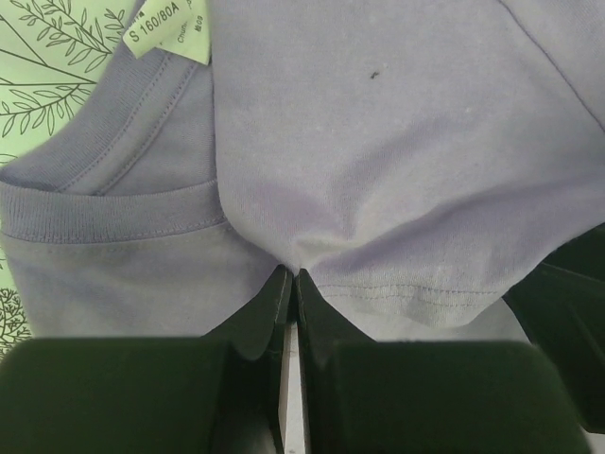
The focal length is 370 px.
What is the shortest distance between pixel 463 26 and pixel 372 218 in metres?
0.082

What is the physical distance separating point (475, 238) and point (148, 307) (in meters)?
0.148

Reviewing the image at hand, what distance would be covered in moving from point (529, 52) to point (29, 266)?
0.713 feet

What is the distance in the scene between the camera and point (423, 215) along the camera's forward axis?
0.167 metres

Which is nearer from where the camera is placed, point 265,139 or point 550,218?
point 265,139

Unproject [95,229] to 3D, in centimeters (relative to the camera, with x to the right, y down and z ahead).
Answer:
(-7.7, 0.0, 14.3)

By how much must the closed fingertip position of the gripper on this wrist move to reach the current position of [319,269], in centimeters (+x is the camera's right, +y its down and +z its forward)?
(1.2, -0.1, 1.6)

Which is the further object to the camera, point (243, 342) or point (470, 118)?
point (470, 118)

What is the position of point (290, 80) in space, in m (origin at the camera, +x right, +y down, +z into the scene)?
(-0.002, -0.055, 0.136)

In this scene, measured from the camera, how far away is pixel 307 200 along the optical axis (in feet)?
0.500

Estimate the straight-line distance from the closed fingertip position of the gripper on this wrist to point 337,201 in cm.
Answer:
3.6

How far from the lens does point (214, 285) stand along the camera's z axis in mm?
163

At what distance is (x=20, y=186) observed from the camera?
0.137 m

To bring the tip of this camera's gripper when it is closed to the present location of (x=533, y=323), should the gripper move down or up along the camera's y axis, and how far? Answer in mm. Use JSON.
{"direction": "down", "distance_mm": 23}

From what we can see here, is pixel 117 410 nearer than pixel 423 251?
Yes

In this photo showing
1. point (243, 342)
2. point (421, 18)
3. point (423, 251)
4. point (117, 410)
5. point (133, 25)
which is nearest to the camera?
point (117, 410)

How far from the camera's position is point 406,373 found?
3.1cm

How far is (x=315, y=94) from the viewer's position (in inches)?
5.51

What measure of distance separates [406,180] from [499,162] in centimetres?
4.4

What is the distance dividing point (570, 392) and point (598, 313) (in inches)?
1.58

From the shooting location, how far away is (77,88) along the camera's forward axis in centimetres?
13.1

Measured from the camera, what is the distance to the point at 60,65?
12.8cm

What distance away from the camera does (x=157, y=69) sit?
0.130 m

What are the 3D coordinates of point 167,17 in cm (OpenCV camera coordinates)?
(-4.1, -6.9, 11.9)

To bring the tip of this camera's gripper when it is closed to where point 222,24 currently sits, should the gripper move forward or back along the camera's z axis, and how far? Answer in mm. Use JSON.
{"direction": "back", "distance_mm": 24}

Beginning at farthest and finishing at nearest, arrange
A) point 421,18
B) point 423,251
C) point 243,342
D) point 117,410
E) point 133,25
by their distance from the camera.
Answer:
point 423,251
point 421,18
point 133,25
point 243,342
point 117,410

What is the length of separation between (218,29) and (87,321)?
12.8 cm
